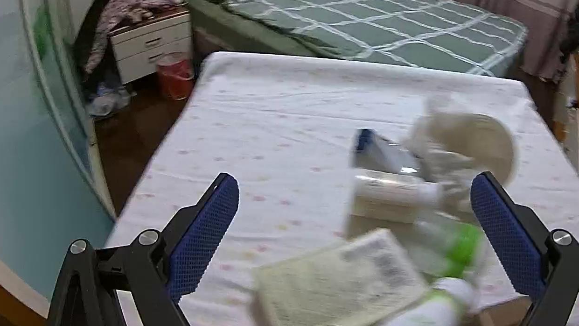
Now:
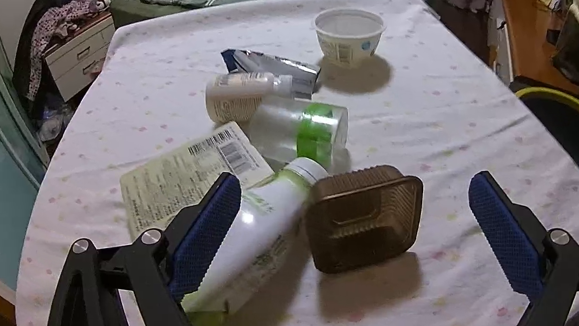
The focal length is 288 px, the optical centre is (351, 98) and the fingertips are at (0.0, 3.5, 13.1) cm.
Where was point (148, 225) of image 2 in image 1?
out of view
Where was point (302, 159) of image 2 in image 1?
[454, 279]
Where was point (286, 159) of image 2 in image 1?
[433, 272]
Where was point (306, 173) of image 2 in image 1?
[462, 295]
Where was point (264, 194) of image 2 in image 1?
[432, 314]
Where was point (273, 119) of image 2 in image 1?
[427, 236]
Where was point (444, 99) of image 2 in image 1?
[549, 214]
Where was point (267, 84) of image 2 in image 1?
[418, 196]
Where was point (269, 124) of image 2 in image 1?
[422, 239]
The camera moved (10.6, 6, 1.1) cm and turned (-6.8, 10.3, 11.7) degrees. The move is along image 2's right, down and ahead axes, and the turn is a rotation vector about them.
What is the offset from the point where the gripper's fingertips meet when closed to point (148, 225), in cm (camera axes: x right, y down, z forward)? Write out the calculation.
Match in image 1: out of view, so can't triangulate
Estimated depth ≈ 14.4 cm
Right of the camera ≈ -13.7 cm
Down from the camera ≈ 8.6 cm
From the fingertips = (right, down, depth) - fingertips = (-13.7, 8.6, 14.4) - (0.0, 3.5, 13.1) = (-13.7, 5.1, 1.3) cm
Between the fingers? no
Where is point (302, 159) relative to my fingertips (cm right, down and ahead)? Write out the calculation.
Match in image 1: (454, 279)
Lens distortion: too large to triangulate
Estimated depth ≈ 19.9 cm
Right of the camera = (x - centre x) * depth / focal length = (302 - 351) * 19.9 / 288 = -3.4 cm
Down from the camera = (y - centre y) * depth / focal length = (159 - 98) * 19.9 / 288 = 4.2 cm
From the fingertips = (right, down, depth) - fingertips = (-3.4, 4.2, 19.9) - (0.0, 3.5, 13.1) = (-3.4, 0.7, 6.8) cm
Between the fingers? no
